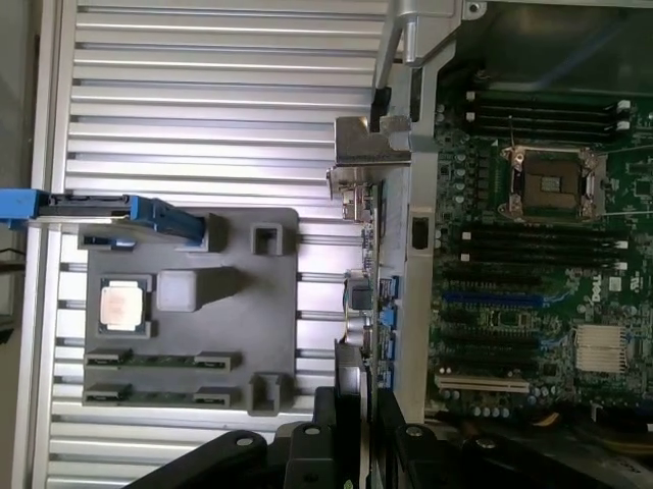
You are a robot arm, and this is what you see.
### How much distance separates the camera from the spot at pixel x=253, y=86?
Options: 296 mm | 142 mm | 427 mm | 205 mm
427 mm

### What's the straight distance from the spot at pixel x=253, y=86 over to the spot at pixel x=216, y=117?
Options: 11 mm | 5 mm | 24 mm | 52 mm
52 mm

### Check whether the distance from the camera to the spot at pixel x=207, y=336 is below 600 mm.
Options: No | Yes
Yes

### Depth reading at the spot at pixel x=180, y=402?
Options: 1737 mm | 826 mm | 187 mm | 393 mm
393 mm

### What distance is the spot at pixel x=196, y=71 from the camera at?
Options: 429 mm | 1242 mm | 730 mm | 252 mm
429 mm

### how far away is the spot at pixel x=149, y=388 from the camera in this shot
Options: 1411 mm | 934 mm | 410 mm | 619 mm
410 mm

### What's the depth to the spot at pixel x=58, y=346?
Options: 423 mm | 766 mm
423 mm

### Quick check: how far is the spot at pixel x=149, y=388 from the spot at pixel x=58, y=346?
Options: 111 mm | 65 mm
111 mm

